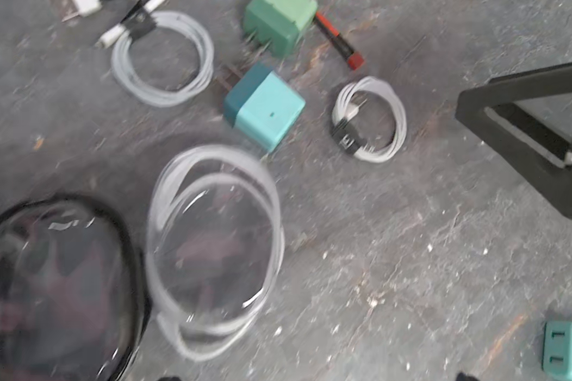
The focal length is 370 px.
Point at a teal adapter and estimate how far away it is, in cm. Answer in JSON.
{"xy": [263, 106], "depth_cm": 25.0}
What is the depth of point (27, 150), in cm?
22.6
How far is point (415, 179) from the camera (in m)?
0.303
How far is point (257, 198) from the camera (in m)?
0.260
